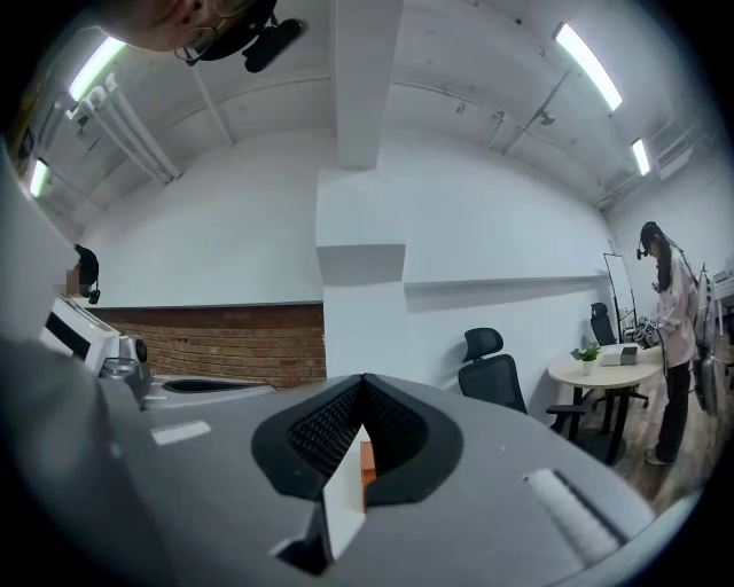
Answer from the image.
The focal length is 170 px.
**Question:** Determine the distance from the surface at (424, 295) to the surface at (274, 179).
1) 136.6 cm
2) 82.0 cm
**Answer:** 1)

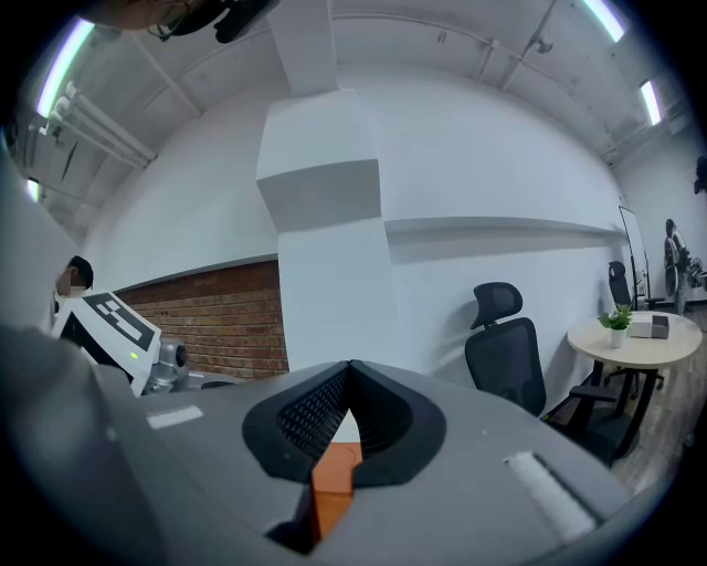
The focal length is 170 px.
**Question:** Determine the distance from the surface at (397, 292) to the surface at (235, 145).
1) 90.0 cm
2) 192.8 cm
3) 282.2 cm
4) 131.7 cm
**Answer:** 4)

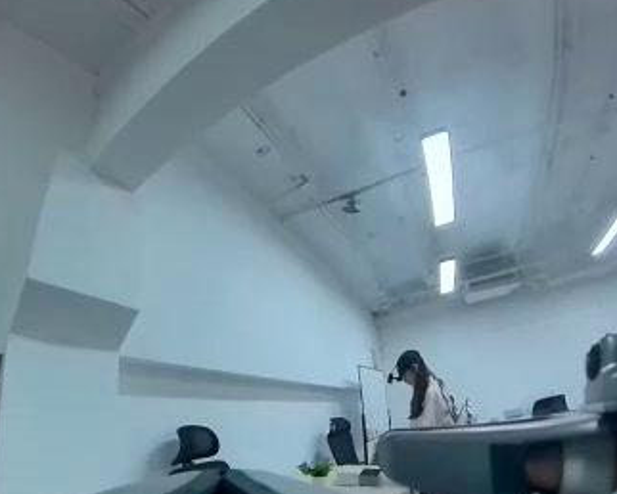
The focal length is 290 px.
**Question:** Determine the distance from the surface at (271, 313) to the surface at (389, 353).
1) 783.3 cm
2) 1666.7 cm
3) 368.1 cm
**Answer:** 3)

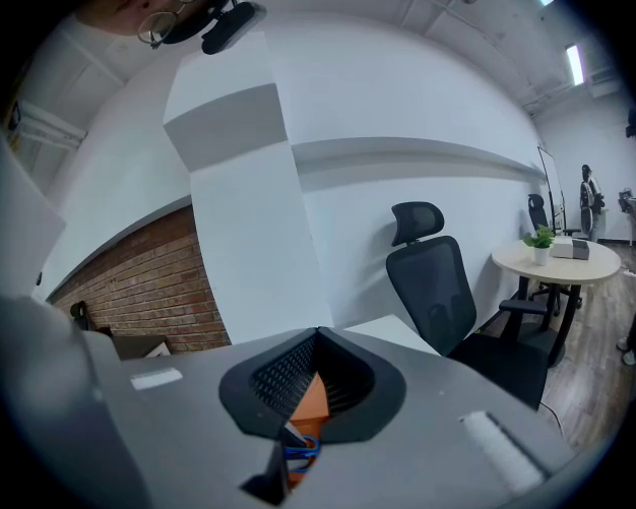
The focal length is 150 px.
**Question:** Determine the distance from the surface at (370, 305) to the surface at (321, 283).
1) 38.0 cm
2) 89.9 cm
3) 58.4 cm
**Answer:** 1)

